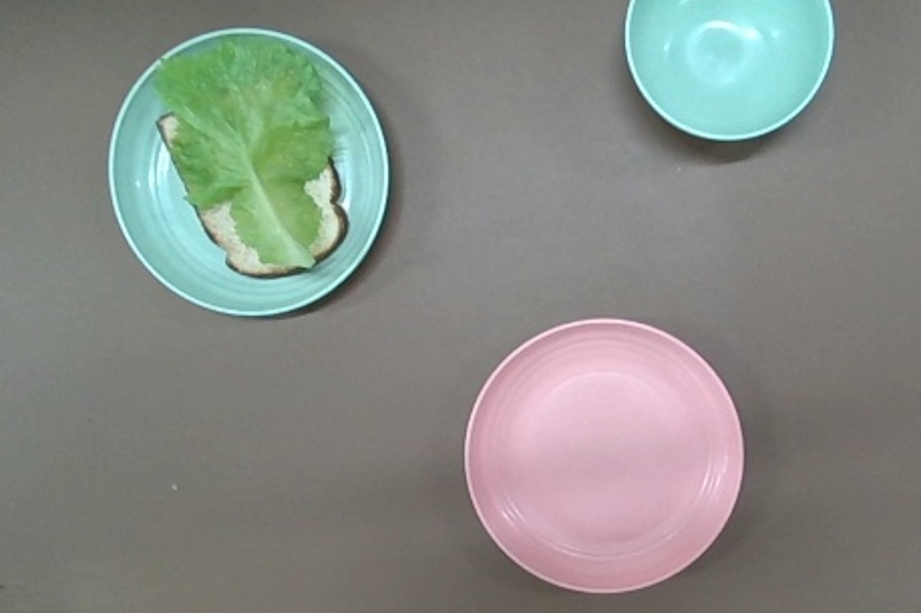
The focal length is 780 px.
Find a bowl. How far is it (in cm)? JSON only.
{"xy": [730, 25], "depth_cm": 54.7}
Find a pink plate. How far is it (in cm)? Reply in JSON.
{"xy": [606, 429], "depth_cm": 57.8}
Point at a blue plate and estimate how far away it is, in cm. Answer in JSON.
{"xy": [157, 222], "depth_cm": 56.5}
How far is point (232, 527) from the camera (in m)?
0.59
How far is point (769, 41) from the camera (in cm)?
54.4
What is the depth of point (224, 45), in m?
0.54
